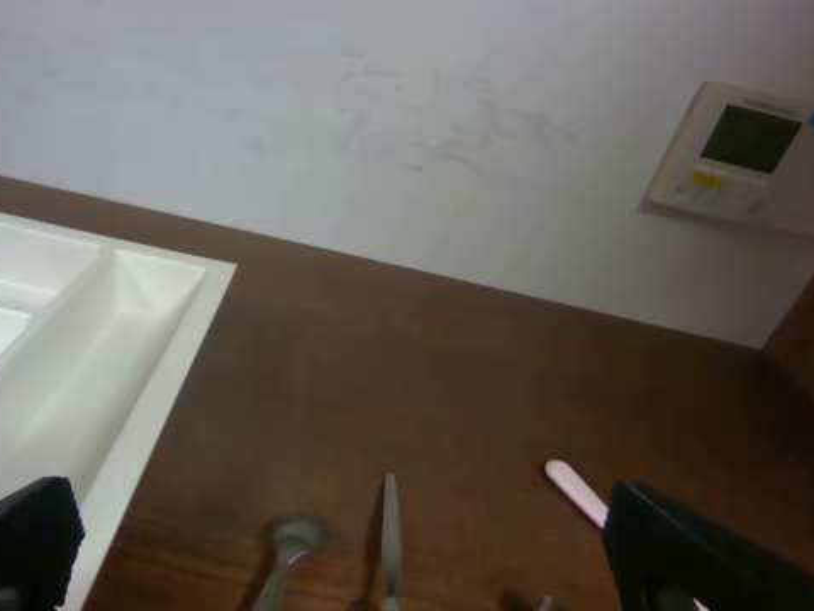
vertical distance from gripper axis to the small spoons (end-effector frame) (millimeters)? Measured in the wrist cam image, the small spoons's vertical distance from the end effector's aim line is 163 millimetres down.
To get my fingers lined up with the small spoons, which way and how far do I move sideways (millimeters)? The lateral shift required before the jaws line up with the small spoons is 26 millimetres left.
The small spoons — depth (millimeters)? The image puts the small spoons at a depth of 282 millimetres.
